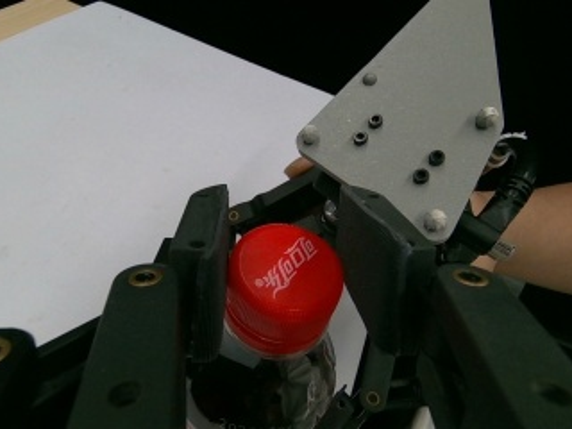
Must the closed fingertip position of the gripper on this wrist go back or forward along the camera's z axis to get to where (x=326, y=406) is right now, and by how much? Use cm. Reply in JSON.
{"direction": "forward", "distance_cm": 3.6}

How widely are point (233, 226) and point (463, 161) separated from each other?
108 mm

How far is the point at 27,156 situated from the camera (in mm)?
341

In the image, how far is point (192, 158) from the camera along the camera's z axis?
39.4 centimetres

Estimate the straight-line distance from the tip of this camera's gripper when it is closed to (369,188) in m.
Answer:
0.024

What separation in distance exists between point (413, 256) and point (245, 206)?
0.396 ft

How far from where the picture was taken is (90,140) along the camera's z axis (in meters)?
0.374

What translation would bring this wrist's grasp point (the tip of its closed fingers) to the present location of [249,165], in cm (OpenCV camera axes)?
(-4.1, -5.4, 29.7)

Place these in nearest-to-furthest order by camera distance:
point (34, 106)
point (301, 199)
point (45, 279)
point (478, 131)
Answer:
point (478, 131)
point (301, 199)
point (45, 279)
point (34, 106)

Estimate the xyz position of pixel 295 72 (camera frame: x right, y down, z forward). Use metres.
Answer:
(0.020, -0.310, 0.850)

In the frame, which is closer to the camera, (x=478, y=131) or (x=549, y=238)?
(x=478, y=131)

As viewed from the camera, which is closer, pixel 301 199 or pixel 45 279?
pixel 301 199

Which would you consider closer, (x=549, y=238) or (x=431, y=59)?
(x=431, y=59)

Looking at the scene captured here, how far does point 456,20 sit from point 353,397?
0.138 metres

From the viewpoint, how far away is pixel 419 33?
0.124 m

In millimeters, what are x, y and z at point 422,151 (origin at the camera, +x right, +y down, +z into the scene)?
(39, -18, 114)

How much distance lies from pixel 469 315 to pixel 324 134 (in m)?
0.074

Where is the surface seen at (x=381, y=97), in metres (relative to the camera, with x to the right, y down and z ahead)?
(0.029, -0.036, 0.121)

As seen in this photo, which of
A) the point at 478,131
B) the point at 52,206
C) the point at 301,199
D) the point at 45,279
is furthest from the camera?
the point at 52,206

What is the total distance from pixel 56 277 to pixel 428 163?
0.909 ft

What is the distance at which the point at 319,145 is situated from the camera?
122mm

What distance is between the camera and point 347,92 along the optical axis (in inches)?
4.90

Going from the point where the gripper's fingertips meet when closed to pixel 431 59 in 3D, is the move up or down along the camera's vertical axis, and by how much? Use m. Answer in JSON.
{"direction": "up", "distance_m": 0.049}

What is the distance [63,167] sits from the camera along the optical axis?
345 millimetres

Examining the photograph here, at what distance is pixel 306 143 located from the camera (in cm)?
12.3

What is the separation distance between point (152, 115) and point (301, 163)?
29.5 centimetres

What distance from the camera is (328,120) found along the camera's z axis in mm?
124
